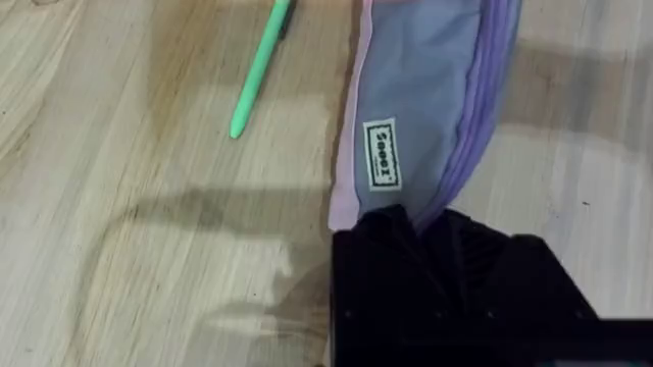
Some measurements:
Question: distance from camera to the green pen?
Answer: 10.4 inches from the camera.

